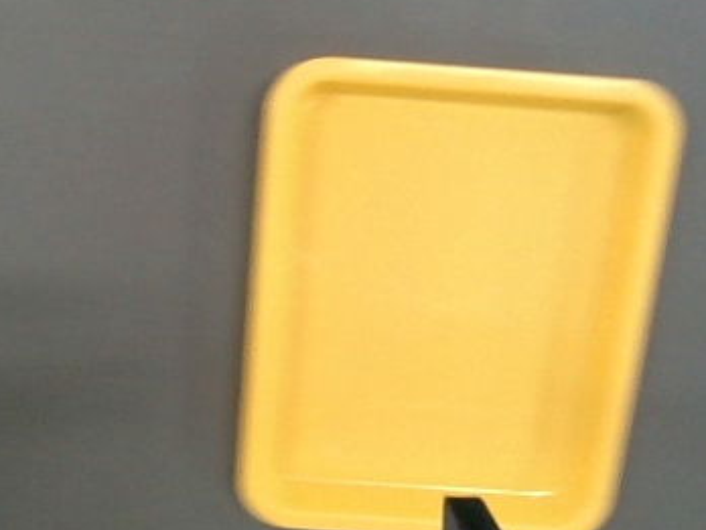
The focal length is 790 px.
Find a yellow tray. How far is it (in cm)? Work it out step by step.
Pixel: (461, 230)
Endpoints: (250, 288), (649, 317)
Apparent size = √((649 - 250)² + (317 - 288)²) = 400 px
Real size ≈ 27.0 cm
Depth = focal length × real size / apparent size = 790 × 27.0 / 400 = 53.3 cm
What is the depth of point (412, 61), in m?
0.518
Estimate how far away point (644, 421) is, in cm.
57.5
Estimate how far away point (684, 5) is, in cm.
50.7
